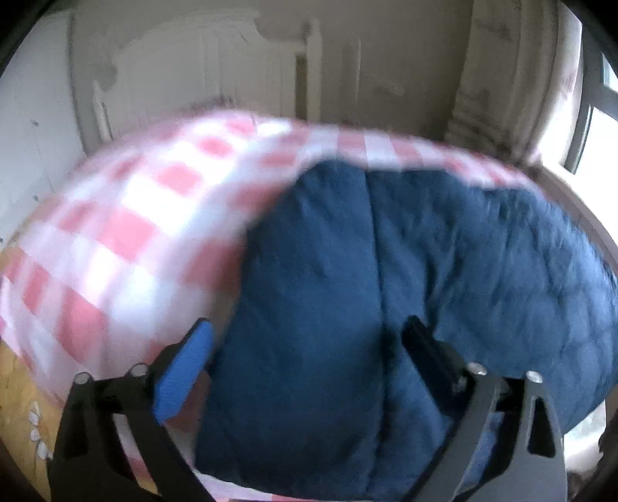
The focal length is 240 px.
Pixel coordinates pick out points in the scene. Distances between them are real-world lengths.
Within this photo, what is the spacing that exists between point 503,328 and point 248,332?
0.148m

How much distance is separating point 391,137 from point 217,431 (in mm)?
570

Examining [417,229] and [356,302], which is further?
[417,229]

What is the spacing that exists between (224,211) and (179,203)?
0.051 meters

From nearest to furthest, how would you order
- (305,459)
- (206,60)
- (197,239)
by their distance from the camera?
(305,459) → (197,239) → (206,60)

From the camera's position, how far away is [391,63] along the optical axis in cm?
79.9

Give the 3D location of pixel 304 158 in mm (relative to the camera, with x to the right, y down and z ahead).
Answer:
(-8, -150, 354)

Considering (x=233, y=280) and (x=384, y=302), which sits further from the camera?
(x=233, y=280)

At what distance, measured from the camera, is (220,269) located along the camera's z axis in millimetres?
192

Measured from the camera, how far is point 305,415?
85 mm

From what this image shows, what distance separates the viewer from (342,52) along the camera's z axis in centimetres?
79.2

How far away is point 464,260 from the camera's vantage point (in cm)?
14.1

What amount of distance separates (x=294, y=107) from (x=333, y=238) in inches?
42.89

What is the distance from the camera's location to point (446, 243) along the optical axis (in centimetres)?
15.2

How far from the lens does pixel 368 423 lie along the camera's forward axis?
8.1 cm

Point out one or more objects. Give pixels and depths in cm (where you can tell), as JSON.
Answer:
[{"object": "curtain", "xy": [502, 77]}, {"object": "bed", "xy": [128, 239], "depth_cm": 16.7}, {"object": "navy quilted coat", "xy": [386, 294], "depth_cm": 12.7}, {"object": "white headboard", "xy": [216, 73], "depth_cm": 85.5}]

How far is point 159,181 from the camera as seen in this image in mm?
223

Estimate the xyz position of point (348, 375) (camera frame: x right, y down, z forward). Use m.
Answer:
(0.017, 0.055, 0.098)
